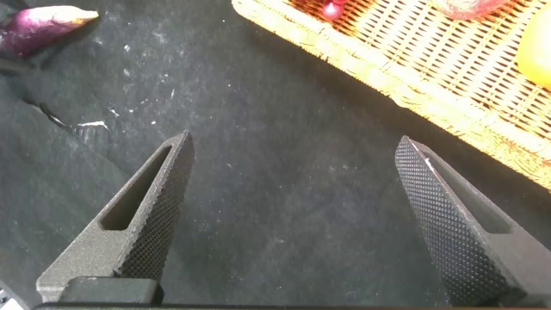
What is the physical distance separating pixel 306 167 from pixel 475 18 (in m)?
0.199

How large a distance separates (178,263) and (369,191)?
0.720 ft

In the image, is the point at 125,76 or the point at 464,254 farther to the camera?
the point at 125,76

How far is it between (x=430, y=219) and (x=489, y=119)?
0.135m

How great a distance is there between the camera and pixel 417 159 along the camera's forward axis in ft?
0.357

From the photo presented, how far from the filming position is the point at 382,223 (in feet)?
0.853

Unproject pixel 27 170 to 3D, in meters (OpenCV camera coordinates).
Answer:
(-0.326, 0.016, 0.367)

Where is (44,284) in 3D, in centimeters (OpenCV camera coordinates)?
(-5.6, 3.1, 6.7)

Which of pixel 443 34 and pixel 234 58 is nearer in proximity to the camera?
pixel 443 34

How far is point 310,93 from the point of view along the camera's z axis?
28.1cm

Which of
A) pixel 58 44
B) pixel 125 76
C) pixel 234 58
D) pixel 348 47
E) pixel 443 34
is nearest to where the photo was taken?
pixel 348 47

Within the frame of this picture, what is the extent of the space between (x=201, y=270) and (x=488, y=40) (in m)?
0.354

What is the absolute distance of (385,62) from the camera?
202 mm

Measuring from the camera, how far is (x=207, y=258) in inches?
11.91

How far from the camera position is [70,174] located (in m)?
0.350

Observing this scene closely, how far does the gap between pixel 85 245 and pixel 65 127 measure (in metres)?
0.353

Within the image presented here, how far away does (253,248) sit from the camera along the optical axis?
0.952ft

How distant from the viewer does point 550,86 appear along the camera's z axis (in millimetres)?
208

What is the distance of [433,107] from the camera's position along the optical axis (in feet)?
0.721

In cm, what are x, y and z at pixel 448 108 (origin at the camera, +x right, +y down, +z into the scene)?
(12.7, -3.6, 20.0)

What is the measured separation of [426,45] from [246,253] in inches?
10.48

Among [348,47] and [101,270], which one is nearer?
[101,270]

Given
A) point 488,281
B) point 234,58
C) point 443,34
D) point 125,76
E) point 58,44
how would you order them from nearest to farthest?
1. point 488,281
2. point 443,34
3. point 234,58
4. point 125,76
5. point 58,44
